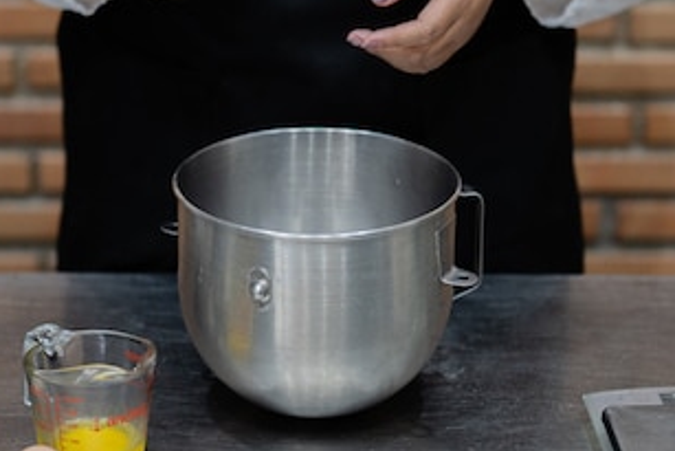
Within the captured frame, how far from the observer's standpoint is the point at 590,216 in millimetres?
2363

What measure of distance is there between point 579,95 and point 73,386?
1.25m

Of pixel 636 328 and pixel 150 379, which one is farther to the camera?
pixel 636 328

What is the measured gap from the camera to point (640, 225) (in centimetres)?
237

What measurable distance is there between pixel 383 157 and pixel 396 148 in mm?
16

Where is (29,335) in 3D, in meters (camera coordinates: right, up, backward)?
(-0.22, -0.08, -1.28)

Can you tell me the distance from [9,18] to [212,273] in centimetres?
113

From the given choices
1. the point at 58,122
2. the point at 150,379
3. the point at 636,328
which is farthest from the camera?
the point at 58,122

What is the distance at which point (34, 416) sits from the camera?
1.24 m

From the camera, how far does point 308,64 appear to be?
5.38 ft

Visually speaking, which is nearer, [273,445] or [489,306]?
[273,445]

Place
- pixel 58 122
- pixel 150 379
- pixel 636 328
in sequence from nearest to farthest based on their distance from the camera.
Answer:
pixel 150 379 → pixel 636 328 → pixel 58 122

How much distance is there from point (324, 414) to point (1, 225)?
1178 mm

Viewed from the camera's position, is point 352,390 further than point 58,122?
No

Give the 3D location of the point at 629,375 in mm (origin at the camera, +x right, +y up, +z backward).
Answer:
(226, -115, -1394)

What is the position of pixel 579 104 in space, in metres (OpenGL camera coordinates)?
(0.31, 0.16, -2.32)

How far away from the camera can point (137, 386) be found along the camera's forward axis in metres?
1.22

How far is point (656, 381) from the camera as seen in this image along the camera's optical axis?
1.38 meters

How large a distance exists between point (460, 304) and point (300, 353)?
0.31m

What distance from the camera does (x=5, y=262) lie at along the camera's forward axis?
7.82 feet

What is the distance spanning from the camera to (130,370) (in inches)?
50.1

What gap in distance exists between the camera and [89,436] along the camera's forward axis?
1208 mm
